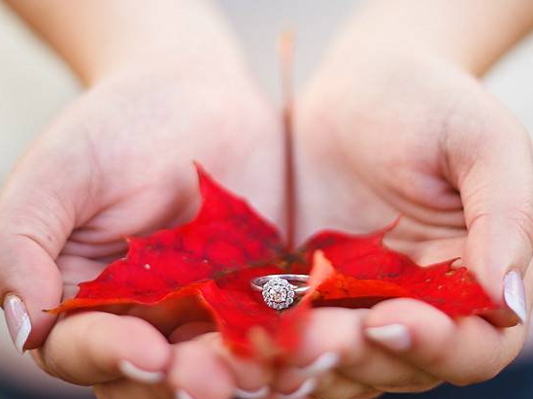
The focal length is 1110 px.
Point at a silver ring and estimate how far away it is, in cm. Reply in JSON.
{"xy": [281, 288], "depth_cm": 31.5}
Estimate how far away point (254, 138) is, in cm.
41.5
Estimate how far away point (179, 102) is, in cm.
39.3
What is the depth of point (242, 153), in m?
0.407
